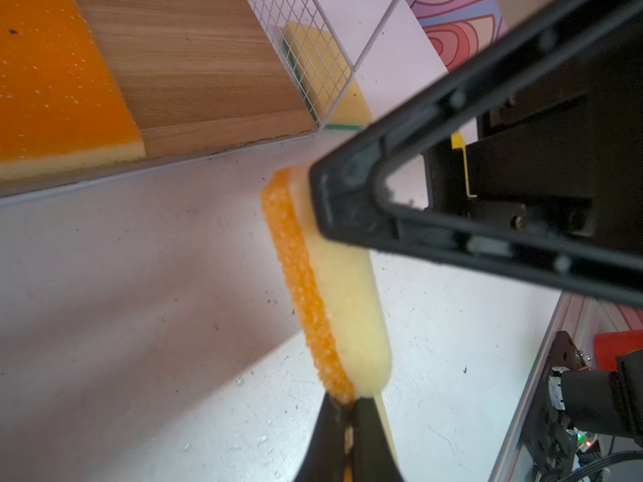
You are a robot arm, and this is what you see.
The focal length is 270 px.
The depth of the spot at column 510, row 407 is 11.2 in.
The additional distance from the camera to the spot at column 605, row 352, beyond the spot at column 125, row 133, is 9.4 in.
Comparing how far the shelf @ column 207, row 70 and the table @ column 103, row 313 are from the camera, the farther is the shelf.
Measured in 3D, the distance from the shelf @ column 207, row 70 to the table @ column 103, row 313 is 7.2 in.
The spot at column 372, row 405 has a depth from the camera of 3.0 in.
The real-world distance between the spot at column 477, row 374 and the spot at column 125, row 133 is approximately 14.2 in.
